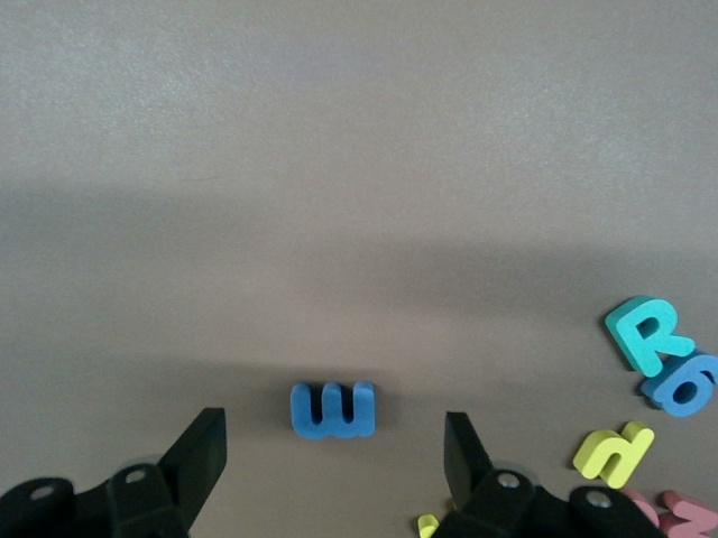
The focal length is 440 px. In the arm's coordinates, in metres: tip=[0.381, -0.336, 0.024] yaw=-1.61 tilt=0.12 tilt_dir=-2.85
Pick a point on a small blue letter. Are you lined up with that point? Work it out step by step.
Small blue letter: at (332, 410)
Where the gripper would land: (336, 404)
Error right in the picture ≈ -0.002 m
Error up in the picture ≈ -0.003 m
Picture right, in the arm's axes = (cos(yaw), sin(yaw)) = (cos(-1.61), sin(-1.61)) = (-0.039, -0.999)
Picture up, in the arm's axes = (-sin(yaw), cos(yaw)) = (0.999, -0.039)
Move = error right × picture right + error up × picture up = -0.002 × (-0.039, -0.999) + (-0.003) × (0.999, -0.039) = (-0.003, 0.002) m
Goal = tip + move = (0.381, -0.336) + (-0.003, 0.002) = (0.378, -0.334) m
Distance to move = √((-0.003)² + 0.002²) = 0.004 m
Lined up (within 0.02 m)? 0.004 < 0.02, so yes
